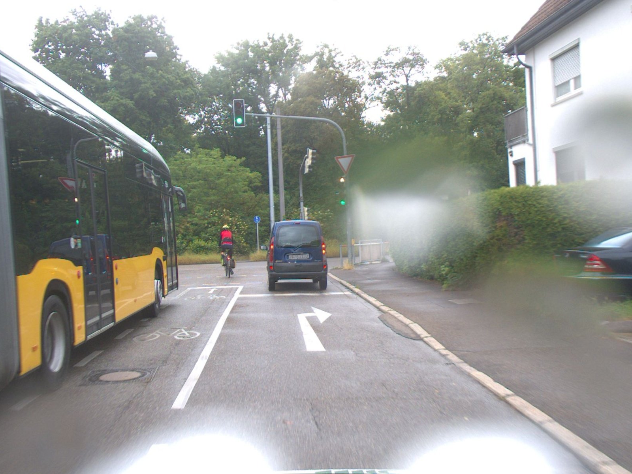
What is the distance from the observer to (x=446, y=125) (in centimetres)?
5906

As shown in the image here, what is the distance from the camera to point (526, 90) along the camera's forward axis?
2186cm

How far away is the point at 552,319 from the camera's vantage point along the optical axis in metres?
10.2

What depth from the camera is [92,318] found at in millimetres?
7972

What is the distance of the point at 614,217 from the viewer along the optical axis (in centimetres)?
1219

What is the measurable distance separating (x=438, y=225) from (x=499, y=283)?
9.28 ft

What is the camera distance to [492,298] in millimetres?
13015

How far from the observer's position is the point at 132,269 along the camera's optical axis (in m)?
10.3

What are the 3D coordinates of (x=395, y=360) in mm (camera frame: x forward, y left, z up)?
(7875, -991, -1458)

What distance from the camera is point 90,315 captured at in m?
7.89

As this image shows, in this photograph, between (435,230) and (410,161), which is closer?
(435,230)

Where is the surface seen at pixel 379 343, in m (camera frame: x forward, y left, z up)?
(9.07, -0.90, -1.44)

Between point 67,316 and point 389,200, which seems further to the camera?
point 389,200

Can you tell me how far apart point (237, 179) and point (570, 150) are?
103 ft

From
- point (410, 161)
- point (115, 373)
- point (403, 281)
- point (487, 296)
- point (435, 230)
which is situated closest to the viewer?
point (115, 373)

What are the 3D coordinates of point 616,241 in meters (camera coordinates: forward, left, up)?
(10.24, -4.88, -0.06)

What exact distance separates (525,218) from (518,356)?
517cm

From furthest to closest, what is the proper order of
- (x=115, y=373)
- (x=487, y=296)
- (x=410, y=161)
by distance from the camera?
1. (x=410, y=161)
2. (x=487, y=296)
3. (x=115, y=373)

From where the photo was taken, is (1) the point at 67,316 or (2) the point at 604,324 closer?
(1) the point at 67,316

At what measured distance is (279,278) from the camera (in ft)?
56.5

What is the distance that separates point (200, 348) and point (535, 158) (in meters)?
16.1

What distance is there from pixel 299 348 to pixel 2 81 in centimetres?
480

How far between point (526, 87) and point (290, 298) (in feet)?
40.0
